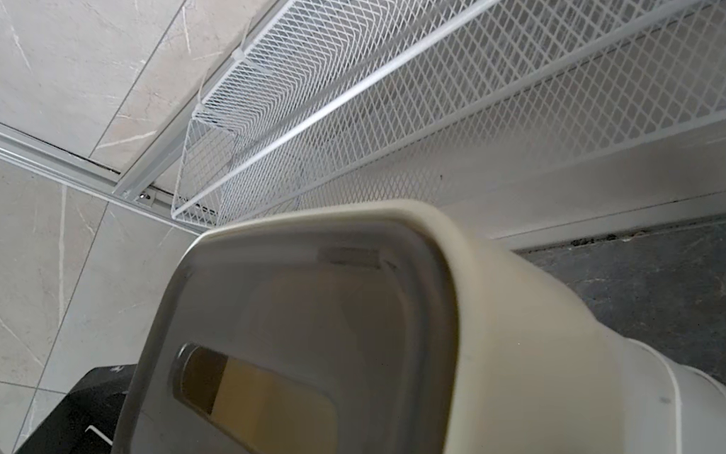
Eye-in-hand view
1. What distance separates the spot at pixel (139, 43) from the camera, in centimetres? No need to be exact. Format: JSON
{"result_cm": 43}
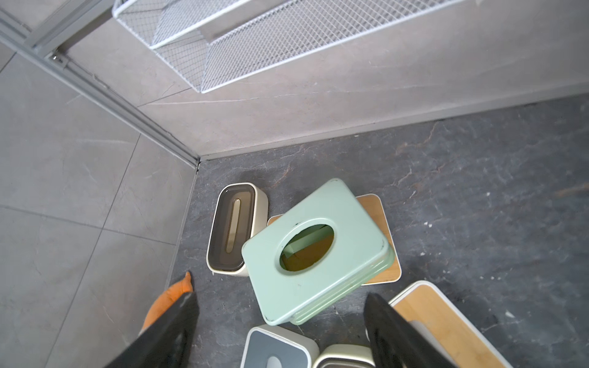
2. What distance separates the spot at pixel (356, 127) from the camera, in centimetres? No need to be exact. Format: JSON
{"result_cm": 52}
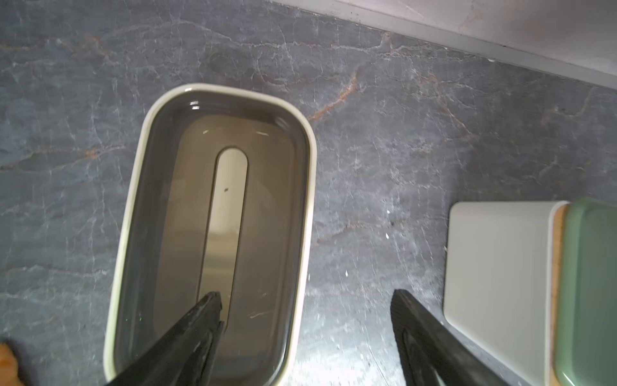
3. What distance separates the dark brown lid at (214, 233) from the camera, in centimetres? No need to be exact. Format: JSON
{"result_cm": 14}
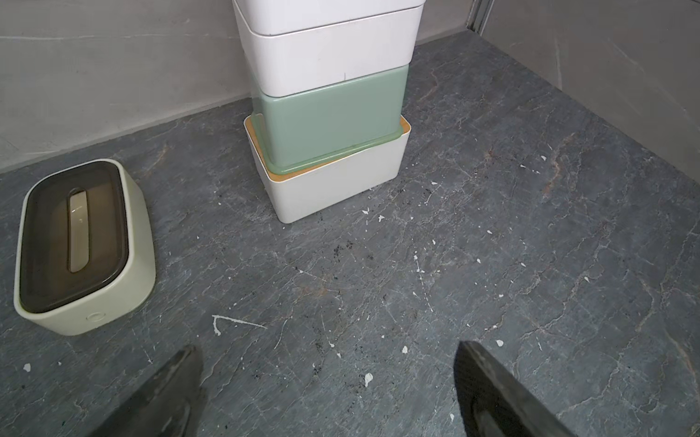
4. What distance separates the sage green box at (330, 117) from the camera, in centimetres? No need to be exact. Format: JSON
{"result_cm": 35}
